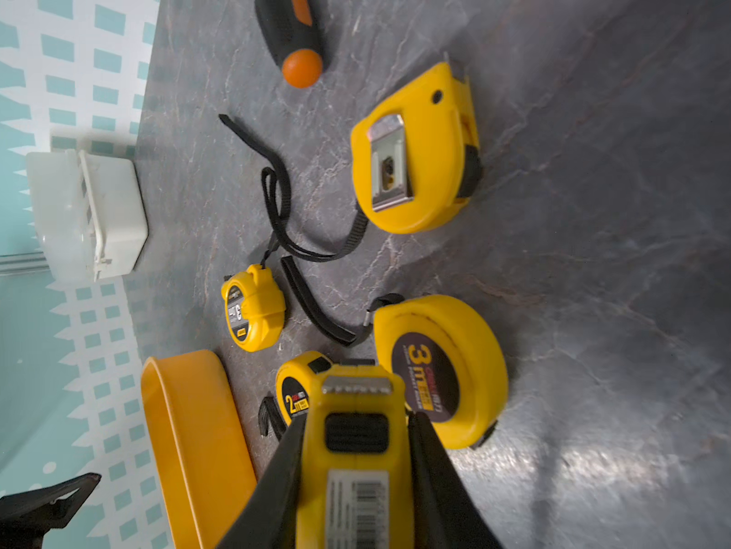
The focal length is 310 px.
**Question:** i need the depth for point <464, 300>
a. 13.9 cm
b. 21.8 cm
**Answer:** a. 13.9 cm

**Question:** Point <435, 106> is how far from the camera?
a. 5.4 cm
b. 23.5 cm
c. 49.0 cm
d. 11.2 cm
**Answer:** d. 11.2 cm

**Question:** Compare point <226, 133> with point <557, 125>: which one is closer to the camera?
a. point <226, 133>
b. point <557, 125>
**Answer:** b. point <557, 125>

**Question:** From the camera, how far is point <491, 95>?
a. 7.0 cm
b. 20.3 cm
c. 4.1 cm
d. 11.9 cm
**Answer:** d. 11.9 cm

